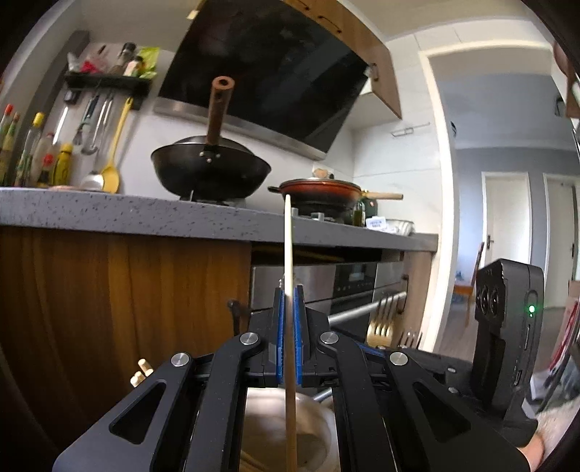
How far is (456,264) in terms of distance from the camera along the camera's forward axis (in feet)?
3.394

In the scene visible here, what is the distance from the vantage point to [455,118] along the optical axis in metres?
2.103

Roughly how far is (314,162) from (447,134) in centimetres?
79.8

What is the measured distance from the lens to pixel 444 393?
0.145 ft

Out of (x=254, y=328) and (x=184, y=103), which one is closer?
(x=254, y=328)

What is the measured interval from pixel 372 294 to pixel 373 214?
2.348 feet

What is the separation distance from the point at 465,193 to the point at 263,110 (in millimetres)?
3244

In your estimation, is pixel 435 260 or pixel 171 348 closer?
pixel 171 348

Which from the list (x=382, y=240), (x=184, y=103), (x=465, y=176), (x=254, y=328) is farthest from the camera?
(x=465, y=176)

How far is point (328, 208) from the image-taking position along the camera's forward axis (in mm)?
793

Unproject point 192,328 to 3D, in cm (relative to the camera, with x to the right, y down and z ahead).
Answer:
(-14.4, 13.1, 28.9)

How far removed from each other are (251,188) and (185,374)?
0.606 m

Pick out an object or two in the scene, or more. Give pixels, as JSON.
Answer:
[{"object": "pale wooden chopstick", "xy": [288, 251]}, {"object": "beige holder", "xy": [311, 428]}, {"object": "doorway", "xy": [507, 218]}]

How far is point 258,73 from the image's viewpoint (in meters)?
0.727

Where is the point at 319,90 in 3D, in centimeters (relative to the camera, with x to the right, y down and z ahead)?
(14.2, -71.3, 88.8)

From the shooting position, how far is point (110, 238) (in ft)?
0.695

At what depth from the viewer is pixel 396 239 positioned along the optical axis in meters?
0.618

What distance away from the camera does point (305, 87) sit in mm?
853
